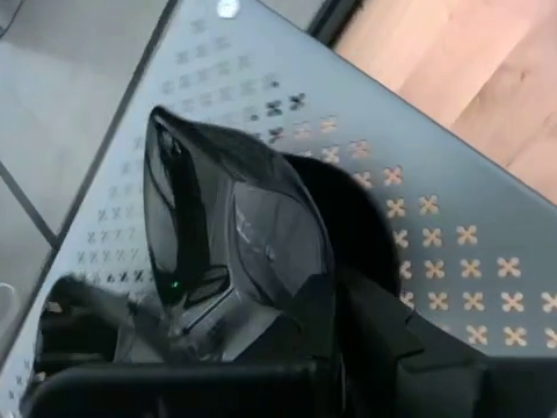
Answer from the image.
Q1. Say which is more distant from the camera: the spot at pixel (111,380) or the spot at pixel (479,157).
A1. The spot at pixel (479,157).

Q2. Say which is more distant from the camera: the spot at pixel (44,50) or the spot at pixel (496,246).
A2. The spot at pixel (44,50).

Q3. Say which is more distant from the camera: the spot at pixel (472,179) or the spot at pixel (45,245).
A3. The spot at pixel (45,245).

